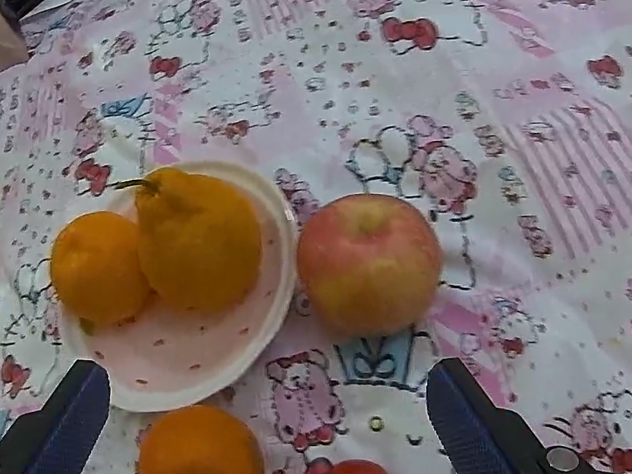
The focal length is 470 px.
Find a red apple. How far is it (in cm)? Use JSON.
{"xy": [368, 264], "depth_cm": 23.0}
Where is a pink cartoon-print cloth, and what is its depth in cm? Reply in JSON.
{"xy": [552, 40], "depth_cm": 29.5}
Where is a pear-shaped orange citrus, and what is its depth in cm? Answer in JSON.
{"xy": [199, 241], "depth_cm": 27.0}
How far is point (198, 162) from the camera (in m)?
0.369
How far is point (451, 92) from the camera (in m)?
0.316
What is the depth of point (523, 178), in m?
0.265
